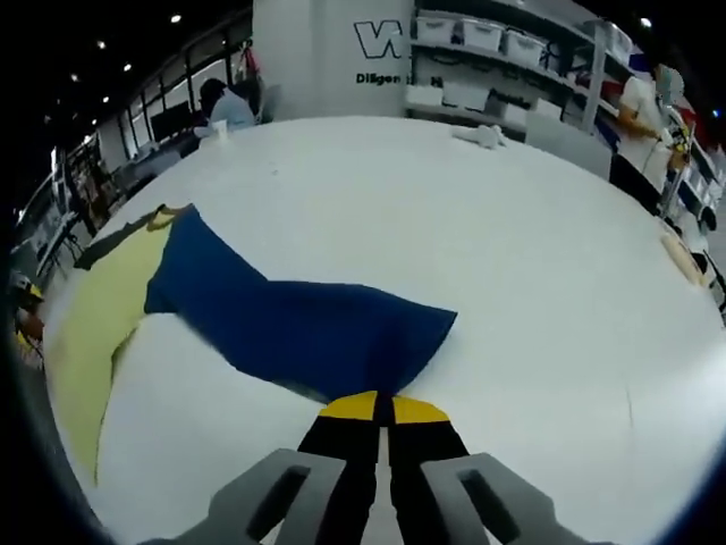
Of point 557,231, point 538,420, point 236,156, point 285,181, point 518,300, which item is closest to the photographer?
point 538,420

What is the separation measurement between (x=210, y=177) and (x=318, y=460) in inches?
22.38

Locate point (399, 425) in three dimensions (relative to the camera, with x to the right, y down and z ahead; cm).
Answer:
(0.9, 5.2, 7.8)

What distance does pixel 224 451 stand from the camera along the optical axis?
0.104 m

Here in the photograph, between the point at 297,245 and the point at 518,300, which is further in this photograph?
the point at 297,245

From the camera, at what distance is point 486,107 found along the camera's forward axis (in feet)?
4.964

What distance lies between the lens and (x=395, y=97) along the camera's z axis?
5.978 ft

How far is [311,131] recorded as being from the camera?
580mm

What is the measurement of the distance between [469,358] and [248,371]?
0.154m

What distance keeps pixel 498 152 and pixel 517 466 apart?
24.97 inches

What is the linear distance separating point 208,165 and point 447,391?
0.723m

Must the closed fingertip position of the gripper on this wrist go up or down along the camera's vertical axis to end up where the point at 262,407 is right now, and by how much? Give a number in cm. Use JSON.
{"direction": "down", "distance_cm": 2.4}

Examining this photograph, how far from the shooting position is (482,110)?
1.473 m

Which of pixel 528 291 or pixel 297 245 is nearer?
pixel 528 291

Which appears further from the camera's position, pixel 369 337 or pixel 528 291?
pixel 528 291

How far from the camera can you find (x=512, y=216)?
0.902 feet

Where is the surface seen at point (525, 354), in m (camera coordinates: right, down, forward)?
(0.113, 0.053, 0.151)

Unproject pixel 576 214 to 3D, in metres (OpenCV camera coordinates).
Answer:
(0.361, -0.127, 0.306)

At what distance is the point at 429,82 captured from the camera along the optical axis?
64.14 inches

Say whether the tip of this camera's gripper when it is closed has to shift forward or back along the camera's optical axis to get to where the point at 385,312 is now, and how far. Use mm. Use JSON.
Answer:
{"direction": "forward", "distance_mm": 35}

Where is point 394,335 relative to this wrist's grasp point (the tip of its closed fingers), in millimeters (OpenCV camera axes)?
(0, -23, 22)

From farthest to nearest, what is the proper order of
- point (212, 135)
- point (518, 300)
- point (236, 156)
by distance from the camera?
point (212, 135)
point (236, 156)
point (518, 300)

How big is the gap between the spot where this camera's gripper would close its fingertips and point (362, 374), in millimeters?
22

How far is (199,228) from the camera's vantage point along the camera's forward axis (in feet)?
0.844

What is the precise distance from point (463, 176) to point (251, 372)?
393 millimetres

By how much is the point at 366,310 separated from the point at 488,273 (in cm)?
12.1

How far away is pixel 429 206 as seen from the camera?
281 mm
